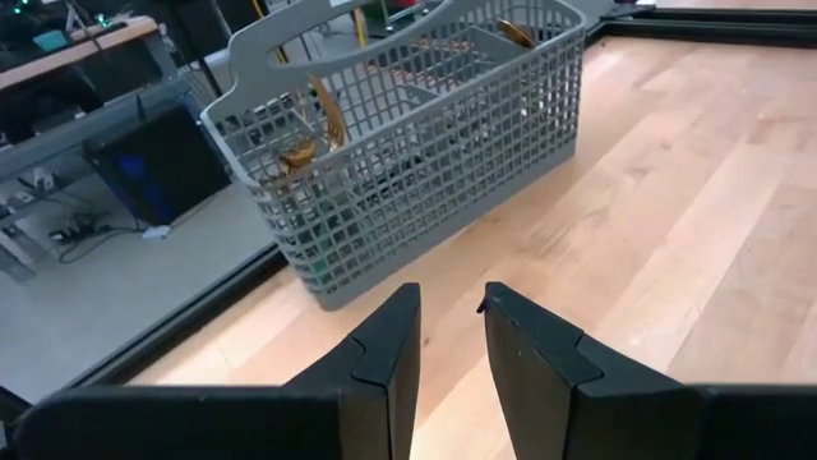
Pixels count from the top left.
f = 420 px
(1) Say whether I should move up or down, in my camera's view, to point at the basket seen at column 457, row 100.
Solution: up
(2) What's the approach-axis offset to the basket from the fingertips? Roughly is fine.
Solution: 24 centimetres
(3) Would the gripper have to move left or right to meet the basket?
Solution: right
